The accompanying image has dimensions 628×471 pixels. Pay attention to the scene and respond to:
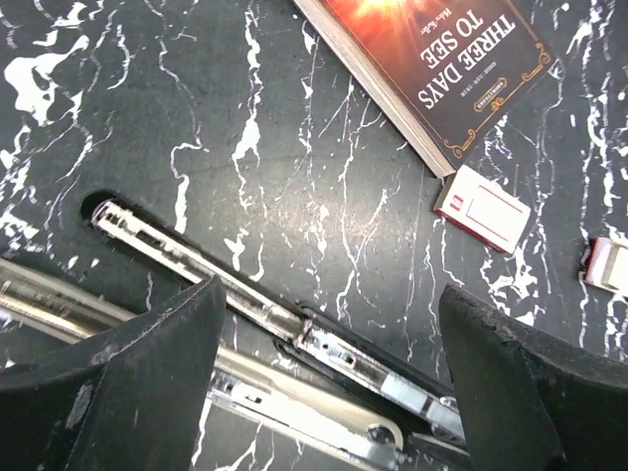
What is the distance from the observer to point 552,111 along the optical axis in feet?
1.110

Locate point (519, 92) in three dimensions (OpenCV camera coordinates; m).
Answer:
(0.157, -0.109, 0.319)

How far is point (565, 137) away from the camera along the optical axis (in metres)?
0.341

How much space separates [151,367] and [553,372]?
8.1 cm

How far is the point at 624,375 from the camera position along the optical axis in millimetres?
69

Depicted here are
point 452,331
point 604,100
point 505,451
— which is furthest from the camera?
point 604,100

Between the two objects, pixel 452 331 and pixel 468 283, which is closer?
pixel 452 331

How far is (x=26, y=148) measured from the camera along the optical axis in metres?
0.252

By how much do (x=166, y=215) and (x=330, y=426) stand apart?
16.3cm

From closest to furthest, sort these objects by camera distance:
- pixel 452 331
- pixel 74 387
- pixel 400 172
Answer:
pixel 74 387 → pixel 452 331 → pixel 400 172

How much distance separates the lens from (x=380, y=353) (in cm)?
28.6

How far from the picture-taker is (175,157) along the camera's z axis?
270 millimetres

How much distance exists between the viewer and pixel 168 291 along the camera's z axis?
267 mm

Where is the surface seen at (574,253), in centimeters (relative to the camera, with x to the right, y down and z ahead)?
(21.4, 1.5, 34.0)

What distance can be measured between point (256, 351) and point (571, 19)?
36.5cm

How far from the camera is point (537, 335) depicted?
95 millimetres

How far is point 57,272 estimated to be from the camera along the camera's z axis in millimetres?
254

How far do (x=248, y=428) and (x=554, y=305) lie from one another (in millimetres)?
251

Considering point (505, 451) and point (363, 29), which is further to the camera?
point (363, 29)

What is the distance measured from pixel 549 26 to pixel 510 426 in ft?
1.194

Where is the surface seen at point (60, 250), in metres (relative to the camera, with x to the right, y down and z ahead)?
(-0.147, 0.009, 0.254)

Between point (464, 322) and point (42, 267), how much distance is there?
9.41 inches

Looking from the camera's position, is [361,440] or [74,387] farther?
[361,440]
